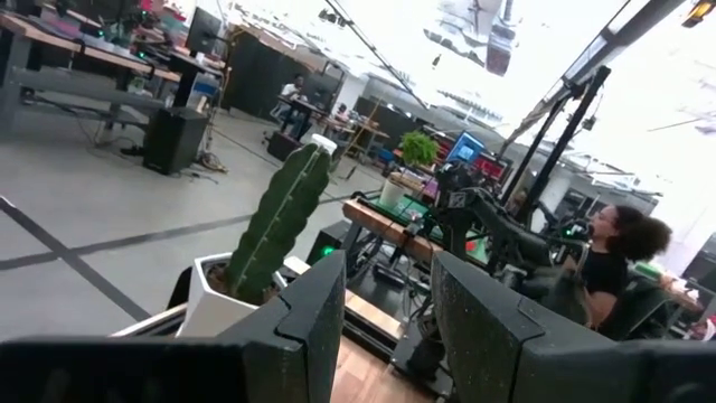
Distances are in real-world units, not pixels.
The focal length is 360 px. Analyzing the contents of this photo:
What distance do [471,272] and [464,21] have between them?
548.8 centimetres

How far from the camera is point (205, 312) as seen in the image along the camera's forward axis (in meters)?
0.460

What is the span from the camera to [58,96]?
3.466 m

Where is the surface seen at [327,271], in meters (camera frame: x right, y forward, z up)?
(-0.008, 0.088, -0.016)

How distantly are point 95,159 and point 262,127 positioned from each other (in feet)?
10.558

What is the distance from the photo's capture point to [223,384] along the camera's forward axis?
35mm

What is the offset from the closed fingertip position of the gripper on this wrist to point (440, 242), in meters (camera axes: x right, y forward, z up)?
(0.382, 1.667, -0.168)

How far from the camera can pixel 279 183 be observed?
1.537 feet

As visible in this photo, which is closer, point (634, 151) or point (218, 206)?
point (218, 206)

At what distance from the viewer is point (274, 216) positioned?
18.37 inches

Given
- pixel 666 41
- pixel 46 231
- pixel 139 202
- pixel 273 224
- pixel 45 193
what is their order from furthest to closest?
1. pixel 666 41
2. pixel 139 202
3. pixel 45 193
4. pixel 46 231
5. pixel 273 224

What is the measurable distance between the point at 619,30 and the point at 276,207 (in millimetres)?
2681

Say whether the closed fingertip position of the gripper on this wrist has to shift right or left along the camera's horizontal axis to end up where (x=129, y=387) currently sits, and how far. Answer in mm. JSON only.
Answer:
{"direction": "left", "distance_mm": 33}

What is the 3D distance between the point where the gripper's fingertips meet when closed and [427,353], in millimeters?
652

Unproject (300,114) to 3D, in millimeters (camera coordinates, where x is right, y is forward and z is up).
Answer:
(-937, 5671, 1399)

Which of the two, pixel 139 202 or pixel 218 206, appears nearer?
pixel 139 202

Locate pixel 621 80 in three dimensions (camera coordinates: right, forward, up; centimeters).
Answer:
(280.2, 384.2, 133.1)

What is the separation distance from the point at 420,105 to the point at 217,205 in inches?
125.29

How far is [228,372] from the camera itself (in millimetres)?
34

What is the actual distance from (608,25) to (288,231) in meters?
2.850

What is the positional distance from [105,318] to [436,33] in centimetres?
489.4

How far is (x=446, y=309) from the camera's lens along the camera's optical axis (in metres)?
0.091

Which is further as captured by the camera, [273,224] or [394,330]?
[394,330]

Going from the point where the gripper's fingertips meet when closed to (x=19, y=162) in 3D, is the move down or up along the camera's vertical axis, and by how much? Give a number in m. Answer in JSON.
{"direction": "up", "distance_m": 0.316}

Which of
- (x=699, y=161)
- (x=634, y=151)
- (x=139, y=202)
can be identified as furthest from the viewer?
(x=634, y=151)

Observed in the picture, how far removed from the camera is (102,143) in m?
3.512

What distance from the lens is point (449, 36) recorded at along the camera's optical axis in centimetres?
490.1
